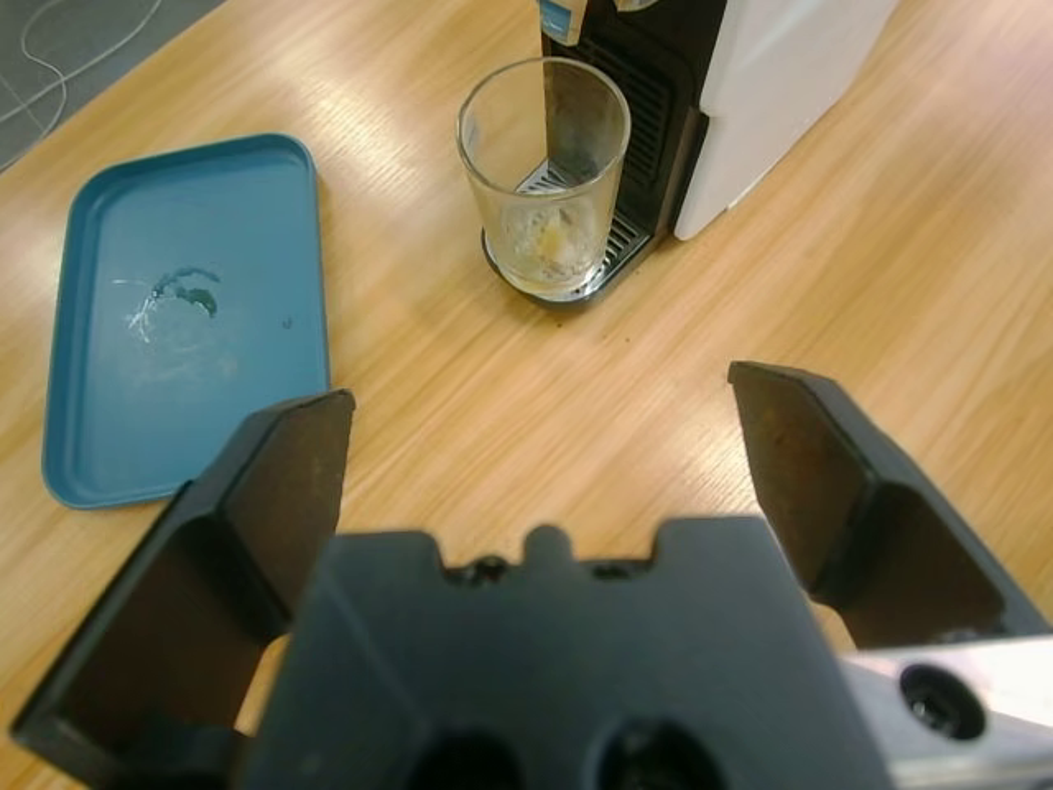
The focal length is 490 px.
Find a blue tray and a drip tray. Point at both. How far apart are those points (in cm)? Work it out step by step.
Blue tray: pixel (191, 308), depth ≈ 30.9 cm
Drip tray: pixel (627, 239), depth ≈ 28.1 cm
Offset across the image ≈ 27.4 cm
Depth offset = 30.9 - 28.1 = 2.8 cm
Total distance = √(offset across the image² + depth offset²) = √(27.4² + 2.8²) = 27.5 cm
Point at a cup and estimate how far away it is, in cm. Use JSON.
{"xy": [532, 201], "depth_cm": 20.3}
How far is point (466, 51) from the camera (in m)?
0.355
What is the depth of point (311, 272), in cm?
31.2
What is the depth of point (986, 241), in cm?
29.9
